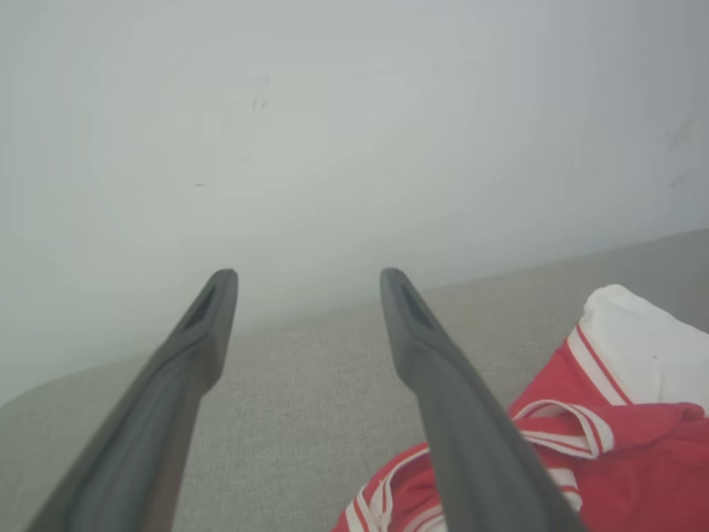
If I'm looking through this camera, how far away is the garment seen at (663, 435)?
212 mm
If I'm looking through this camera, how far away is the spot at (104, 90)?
422 mm
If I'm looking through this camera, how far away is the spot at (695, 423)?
214 mm
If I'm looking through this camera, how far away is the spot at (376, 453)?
268 mm
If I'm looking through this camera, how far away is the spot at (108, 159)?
453 mm
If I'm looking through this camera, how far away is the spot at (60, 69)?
400 mm
